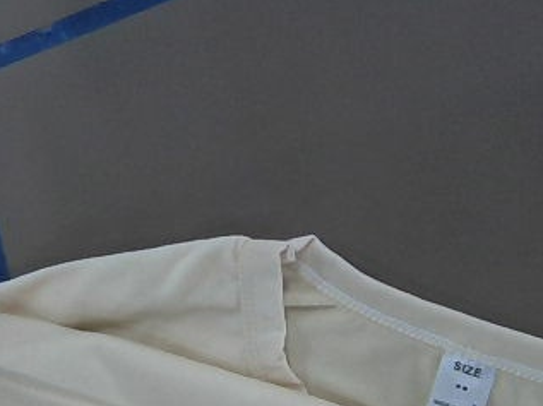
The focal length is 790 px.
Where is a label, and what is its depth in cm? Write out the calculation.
Pixel: (463, 382)
Edge pixels: (433, 382), (487, 400)
Apparent size = sqrt((487 - 433)^2 + (400 - 382)^2) = 57 px
Real size: about 2.1 cm
Depth = focal length * real size / apparent size = 790 * 2.1 / 57 = 29.1 cm
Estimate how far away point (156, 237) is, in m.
0.330
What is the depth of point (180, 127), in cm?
32.4
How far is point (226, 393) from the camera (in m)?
0.313
